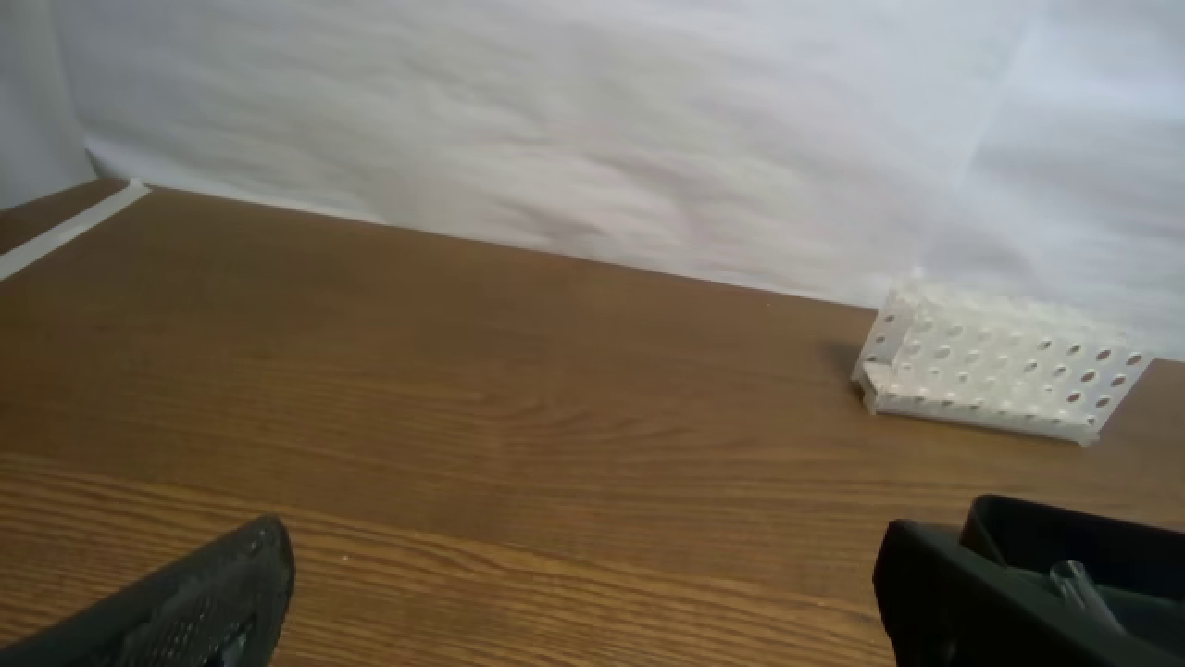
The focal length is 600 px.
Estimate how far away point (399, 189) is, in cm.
62.8
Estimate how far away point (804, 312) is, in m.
0.603
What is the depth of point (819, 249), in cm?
61.1
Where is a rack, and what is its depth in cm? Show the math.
Location: (1002, 362)
Endpoints: (867, 340), (1134, 384)
Size in the image = sqrt((1134 - 867)^2 + (384 - 340)^2) = 271 px
Actual size ≈ 19.8 cm
Depth = focal length * actual size / size in the image = 600 * 19.8 / 271 = 43.8 cm
